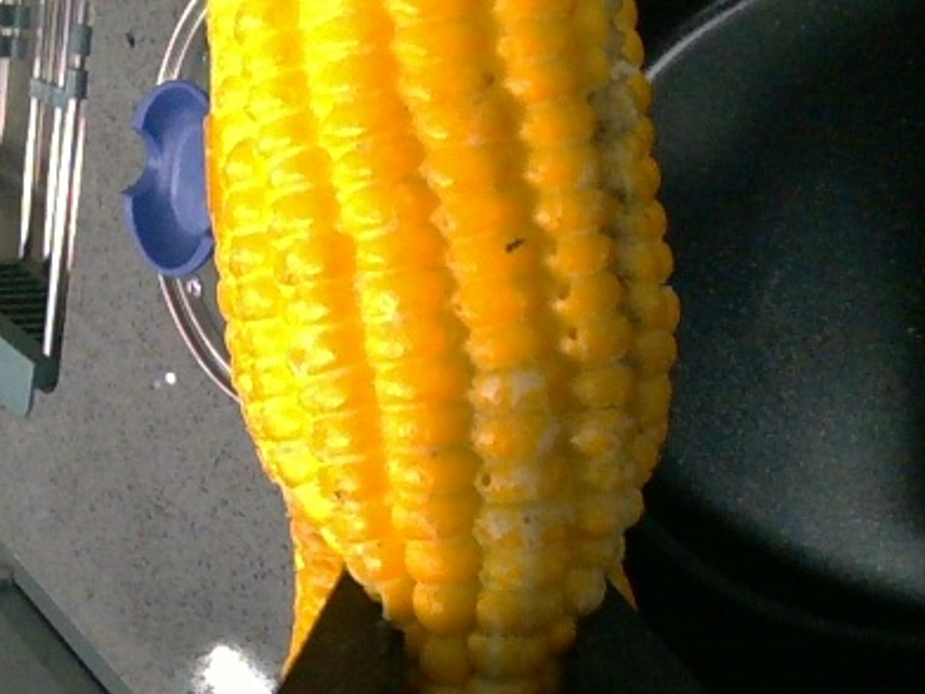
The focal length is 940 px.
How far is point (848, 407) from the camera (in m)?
0.203
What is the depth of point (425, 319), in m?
0.078
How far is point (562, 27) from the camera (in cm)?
8.0
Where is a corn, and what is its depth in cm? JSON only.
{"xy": [447, 300], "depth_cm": 7.8}
